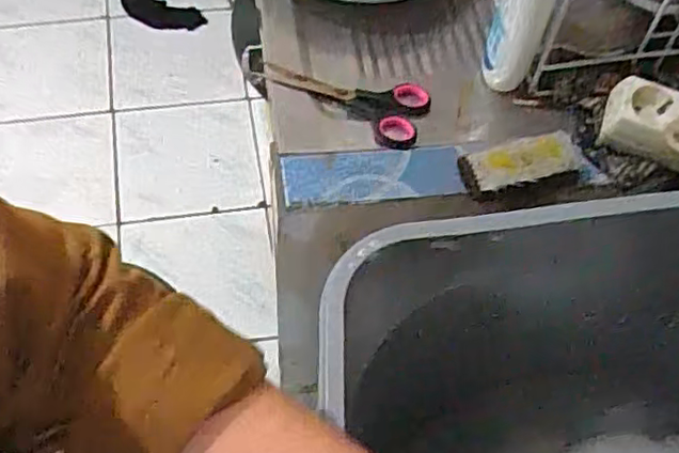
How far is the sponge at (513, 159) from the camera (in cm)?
55.1
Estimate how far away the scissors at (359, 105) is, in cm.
58.8
